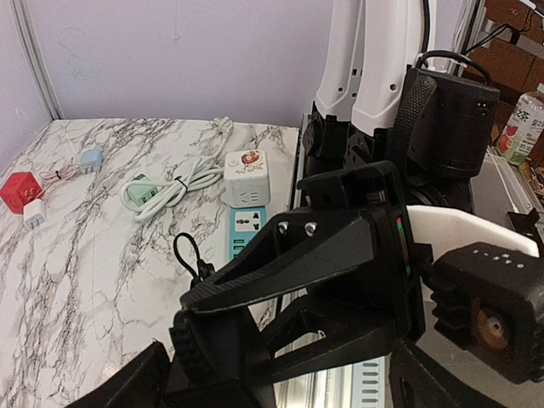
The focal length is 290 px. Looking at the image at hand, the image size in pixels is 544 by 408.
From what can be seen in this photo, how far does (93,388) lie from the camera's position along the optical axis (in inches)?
9.62

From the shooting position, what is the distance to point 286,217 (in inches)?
5.68

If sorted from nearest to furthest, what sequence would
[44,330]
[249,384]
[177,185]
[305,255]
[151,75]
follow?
[249,384]
[305,255]
[44,330]
[177,185]
[151,75]

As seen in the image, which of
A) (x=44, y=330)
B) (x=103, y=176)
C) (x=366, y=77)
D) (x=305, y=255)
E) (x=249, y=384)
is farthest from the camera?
(x=103, y=176)

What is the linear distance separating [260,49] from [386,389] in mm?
602

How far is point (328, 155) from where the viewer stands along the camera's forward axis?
1.220ft

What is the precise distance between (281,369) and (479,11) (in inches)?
24.46

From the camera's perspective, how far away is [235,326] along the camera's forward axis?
0.304 feet

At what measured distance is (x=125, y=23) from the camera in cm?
47.7

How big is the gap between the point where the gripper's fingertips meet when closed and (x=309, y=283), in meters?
0.031

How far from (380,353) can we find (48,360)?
0.388m

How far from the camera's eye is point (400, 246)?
0.118m

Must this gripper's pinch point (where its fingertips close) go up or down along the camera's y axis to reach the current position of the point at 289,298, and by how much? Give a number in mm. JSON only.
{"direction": "down", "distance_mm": 56}

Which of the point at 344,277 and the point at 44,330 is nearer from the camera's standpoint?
the point at 344,277

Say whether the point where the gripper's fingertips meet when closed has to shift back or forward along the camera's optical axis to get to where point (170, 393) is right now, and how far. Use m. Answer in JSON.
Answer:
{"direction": "back", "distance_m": 0.028}

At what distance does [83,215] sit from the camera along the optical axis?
16.19 inches

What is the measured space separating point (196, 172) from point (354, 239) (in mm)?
398

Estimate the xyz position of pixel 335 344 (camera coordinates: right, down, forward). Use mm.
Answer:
(25, 59, 115)

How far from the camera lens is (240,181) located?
1.159 feet

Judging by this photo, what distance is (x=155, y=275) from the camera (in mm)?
351

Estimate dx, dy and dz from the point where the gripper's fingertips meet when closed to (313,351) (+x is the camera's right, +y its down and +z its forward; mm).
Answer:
(15, 9, 22)

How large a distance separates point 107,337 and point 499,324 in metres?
0.377

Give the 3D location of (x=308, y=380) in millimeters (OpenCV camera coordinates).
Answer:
(35, 186, 275)

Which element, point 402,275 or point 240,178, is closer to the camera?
point 402,275

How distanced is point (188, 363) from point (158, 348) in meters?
0.023

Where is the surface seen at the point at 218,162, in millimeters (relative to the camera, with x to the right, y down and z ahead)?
(-105, -85, 504)

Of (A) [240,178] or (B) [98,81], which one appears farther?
(B) [98,81]
